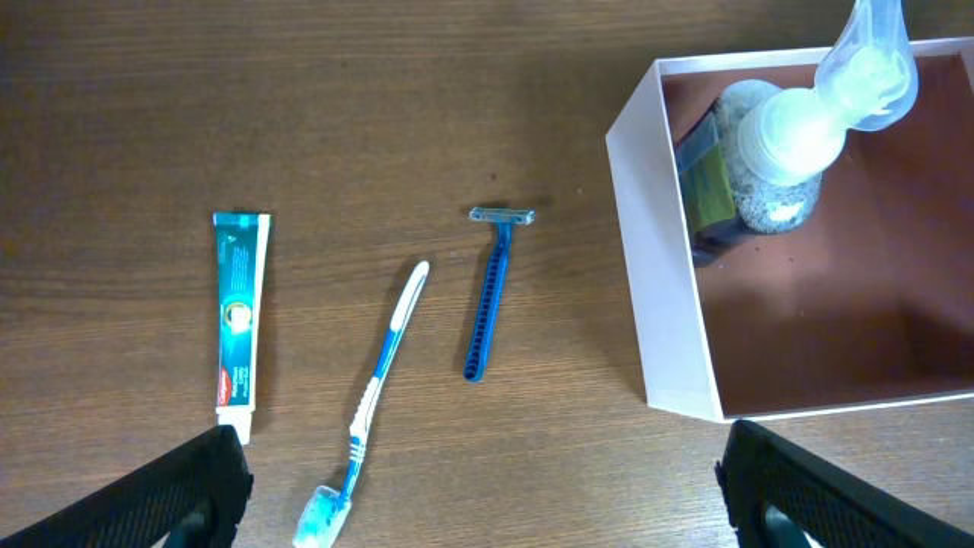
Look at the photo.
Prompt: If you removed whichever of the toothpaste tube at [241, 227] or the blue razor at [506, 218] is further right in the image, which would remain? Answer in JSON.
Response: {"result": "the toothpaste tube"}

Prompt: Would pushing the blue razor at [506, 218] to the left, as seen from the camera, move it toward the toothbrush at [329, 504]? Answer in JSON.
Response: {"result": "yes"}

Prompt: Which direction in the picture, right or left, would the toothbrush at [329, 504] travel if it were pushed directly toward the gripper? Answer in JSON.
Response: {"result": "right"}

